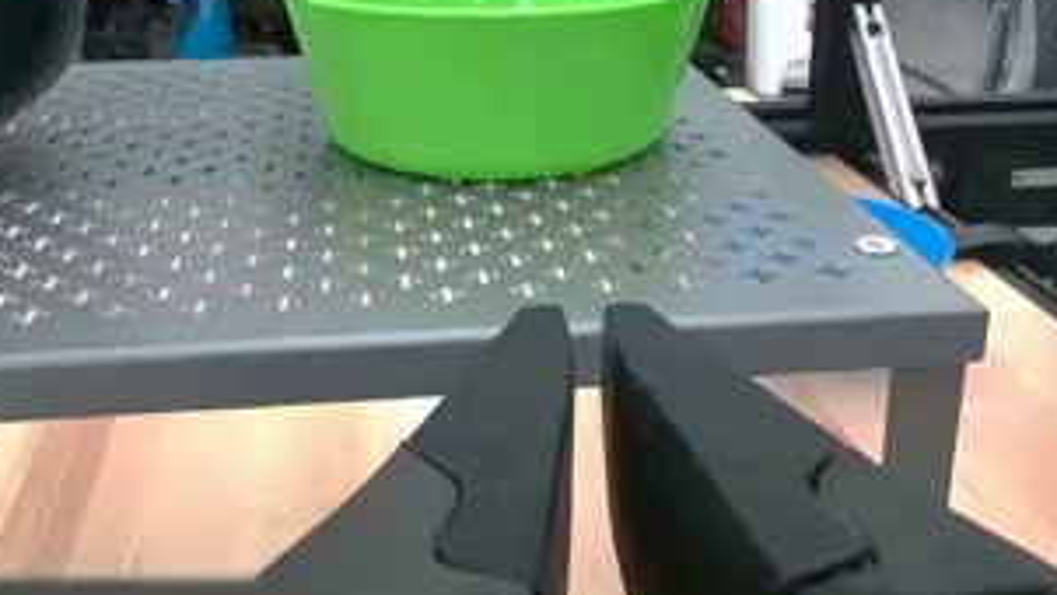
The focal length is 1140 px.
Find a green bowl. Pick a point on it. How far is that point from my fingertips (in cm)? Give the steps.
Where the fingertips would meet: at (593, 367), depth ≈ 11.0 cm
Green bowl: at (498, 50), depth ≈ 26.5 cm
Forward = object depth − fingertip depth = 26.5 − 11.0 = 15.5 cm
Right of the fingertips ≈ -0.8 cm
Down from the fingertips ≈ -4.7 cm
Distance = √(forward² + right² + down²) = √(15.5² + (-0.8)² + (-4.7)²) = 16.2 cm
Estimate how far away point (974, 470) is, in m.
0.433
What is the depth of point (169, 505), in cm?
41.8
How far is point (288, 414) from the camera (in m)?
0.474
